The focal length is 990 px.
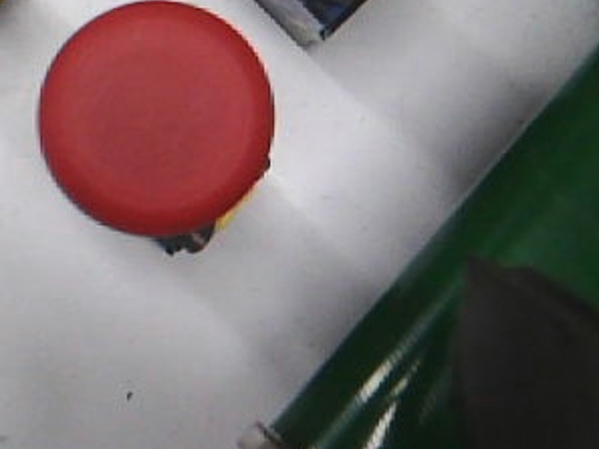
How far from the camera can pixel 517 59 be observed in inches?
9.54

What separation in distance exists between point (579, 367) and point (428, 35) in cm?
15.2

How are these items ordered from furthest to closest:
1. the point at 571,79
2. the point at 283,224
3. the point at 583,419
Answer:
the point at 283,224, the point at 571,79, the point at 583,419

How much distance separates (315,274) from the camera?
0.232m

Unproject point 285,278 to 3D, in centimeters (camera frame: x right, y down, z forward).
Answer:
(-0.3, 1.2, 23.1)

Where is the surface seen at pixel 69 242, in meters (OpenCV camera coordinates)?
(-0.052, 0.004, 0.224)

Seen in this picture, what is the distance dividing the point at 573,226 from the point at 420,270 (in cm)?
2.5

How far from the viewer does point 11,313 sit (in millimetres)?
221

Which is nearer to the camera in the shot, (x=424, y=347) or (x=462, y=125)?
(x=424, y=347)

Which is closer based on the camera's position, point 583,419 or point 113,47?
point 583,419

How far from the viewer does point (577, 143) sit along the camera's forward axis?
6.74 inches

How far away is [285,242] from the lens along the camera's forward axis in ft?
0.759

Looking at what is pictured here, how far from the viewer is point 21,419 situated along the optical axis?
0.220m

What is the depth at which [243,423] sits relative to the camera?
228 mm

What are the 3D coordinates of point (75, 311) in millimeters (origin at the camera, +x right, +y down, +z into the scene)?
(-50, 20, 223)

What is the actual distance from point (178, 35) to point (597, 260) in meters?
0.076

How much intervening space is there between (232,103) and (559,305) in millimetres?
67

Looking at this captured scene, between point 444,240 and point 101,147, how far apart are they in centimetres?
6.1

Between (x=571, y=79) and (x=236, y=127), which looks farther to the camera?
(x=571, y=79)

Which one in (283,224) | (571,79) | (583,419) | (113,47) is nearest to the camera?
(583,419)

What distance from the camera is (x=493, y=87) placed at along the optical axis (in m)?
0.241

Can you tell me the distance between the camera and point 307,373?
0.230 m
